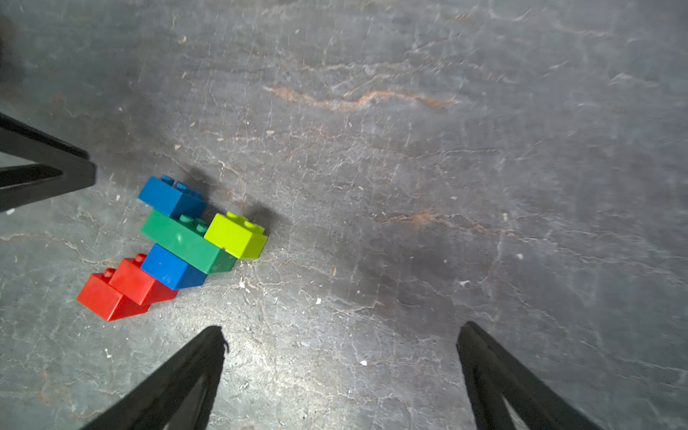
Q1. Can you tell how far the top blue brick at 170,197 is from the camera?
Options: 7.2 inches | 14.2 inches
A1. 7.2 inches

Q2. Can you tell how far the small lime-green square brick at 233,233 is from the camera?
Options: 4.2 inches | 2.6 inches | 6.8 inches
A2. 6.8 inches

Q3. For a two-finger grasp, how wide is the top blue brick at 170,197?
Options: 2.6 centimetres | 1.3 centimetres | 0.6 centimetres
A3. 2.6 centimetres

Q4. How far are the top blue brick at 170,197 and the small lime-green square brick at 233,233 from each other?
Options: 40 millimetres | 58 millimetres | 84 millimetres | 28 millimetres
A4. 58 millimetres

